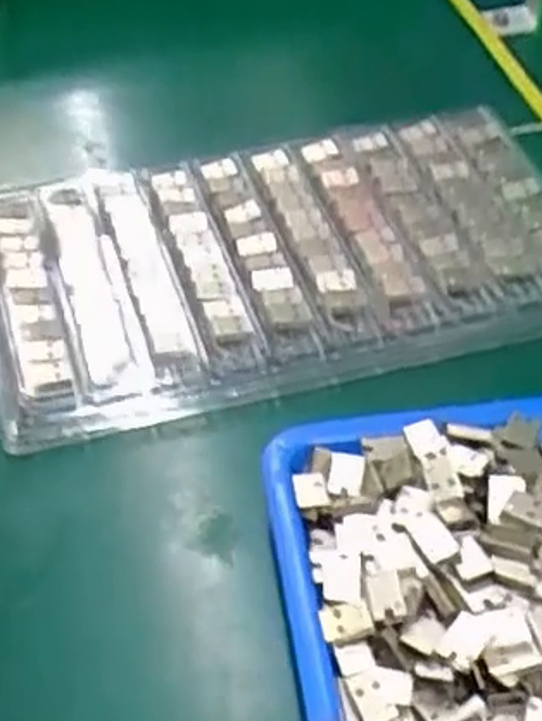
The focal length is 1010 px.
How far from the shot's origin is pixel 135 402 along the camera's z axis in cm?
44.4

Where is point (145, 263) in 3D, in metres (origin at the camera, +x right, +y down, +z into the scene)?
(-0.062, -0.047, 0.496)

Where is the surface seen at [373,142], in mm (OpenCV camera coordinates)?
(55, -117, 562)

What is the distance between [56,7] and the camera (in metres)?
0.789

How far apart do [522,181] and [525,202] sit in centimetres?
1.7

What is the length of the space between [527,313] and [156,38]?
1.505 feet

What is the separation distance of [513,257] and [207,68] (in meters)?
0.428

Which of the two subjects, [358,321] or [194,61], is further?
[194,61]

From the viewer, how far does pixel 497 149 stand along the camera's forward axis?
55.5 centimetres

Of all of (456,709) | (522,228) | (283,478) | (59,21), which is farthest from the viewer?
(59,21)

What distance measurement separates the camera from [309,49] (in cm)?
82.3

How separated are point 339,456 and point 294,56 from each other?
51.4cm

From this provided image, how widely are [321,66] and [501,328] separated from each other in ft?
1.414

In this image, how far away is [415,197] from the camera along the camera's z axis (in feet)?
1.741

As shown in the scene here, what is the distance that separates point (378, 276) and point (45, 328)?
15.7 centimetres

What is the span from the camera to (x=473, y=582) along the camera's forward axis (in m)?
0.349

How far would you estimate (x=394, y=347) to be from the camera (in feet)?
1.521

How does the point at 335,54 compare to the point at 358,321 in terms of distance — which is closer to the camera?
the point at 358,321

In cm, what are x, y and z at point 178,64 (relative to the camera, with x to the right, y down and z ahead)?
(-7.6, -23.7, 83.4)

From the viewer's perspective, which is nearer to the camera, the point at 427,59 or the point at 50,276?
the point at 50,276

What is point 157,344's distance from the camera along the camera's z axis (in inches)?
18.18

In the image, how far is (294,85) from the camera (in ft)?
2.811

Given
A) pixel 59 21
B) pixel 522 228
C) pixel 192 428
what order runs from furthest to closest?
1. pixel 59 21
2. pixel 522 228
3. pixel 192 428
